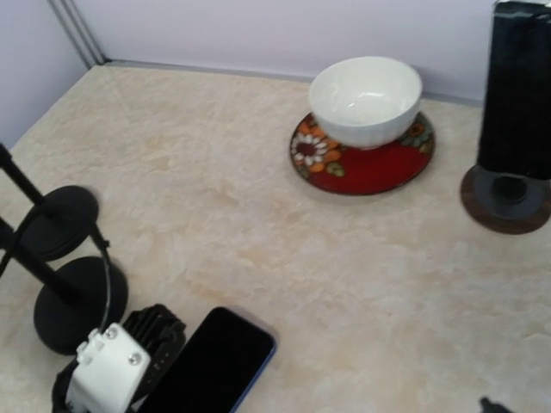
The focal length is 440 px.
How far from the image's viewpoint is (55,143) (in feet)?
2.16

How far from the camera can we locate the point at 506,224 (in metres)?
0.38

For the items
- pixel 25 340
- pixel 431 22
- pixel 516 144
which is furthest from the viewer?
pixel 431 22

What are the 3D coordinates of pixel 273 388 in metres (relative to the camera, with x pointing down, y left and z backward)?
(0.149, -0.002, -0.345)

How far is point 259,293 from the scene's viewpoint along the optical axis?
0.41 m

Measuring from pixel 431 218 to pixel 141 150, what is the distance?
0.39 metres

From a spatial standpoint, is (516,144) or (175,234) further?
(175,234)

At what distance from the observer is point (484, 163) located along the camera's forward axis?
1.165 ft

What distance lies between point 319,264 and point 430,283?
10.3 centimetres

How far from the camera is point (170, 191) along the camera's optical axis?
0.52 m

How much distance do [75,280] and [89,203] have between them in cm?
11.8

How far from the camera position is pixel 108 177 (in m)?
0.57

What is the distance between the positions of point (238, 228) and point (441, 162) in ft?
0.75

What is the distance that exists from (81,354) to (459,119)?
0.45 meters

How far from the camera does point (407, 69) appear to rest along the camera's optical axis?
0.45m

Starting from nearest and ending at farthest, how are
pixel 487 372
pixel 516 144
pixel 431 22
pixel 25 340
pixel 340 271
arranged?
pixel 487 372
pixel 516 144
pixel 340 271
pixel 25 340
pixel 431 22

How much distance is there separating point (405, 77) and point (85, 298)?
411 mm

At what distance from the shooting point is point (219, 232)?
1.519 ft

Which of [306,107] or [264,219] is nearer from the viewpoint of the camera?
[264,219]

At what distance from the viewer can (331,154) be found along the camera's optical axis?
1.590 feet

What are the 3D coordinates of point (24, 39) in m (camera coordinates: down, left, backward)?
(-0.303, 0.446, -0.703)

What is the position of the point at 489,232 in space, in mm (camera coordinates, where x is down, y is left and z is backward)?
(24, -205, -386)

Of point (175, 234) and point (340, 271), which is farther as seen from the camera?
point (175, 234)
